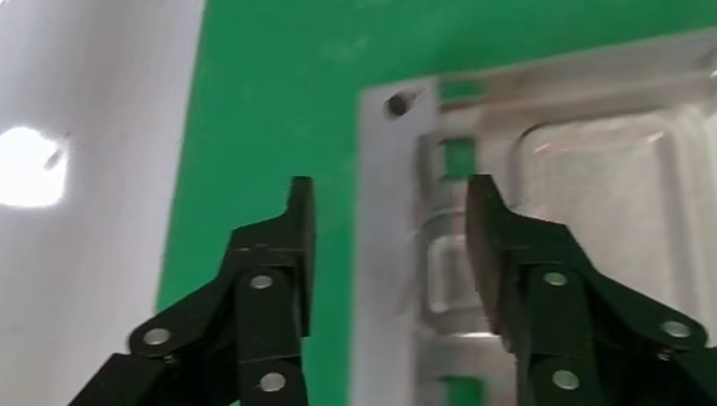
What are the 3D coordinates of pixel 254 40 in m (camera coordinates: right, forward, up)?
(-0.042, 0.252, 0.065)

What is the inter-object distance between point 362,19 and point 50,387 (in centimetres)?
28.8

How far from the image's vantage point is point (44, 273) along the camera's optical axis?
41.6 centimetres

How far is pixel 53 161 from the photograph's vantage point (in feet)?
1.498

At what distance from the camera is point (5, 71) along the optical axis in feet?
1.708

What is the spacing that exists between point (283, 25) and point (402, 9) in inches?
1.93

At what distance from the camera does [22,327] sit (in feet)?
1.319

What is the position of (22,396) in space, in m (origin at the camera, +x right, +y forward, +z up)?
(-0.200, 0.378, -0.115)

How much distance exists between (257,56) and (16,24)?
397 mm

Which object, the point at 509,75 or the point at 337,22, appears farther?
the point at 337,22

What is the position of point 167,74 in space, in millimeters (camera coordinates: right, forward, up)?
(-134, 441, 91)

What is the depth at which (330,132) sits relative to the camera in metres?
0.226

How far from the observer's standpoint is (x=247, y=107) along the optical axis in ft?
0.800

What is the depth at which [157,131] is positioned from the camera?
424mm

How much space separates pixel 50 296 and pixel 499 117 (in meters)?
0.329

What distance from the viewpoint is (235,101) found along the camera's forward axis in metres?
0.247

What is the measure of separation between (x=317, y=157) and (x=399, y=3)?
0.211ft

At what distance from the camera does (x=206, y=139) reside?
247 mm

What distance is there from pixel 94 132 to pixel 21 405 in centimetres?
18.6
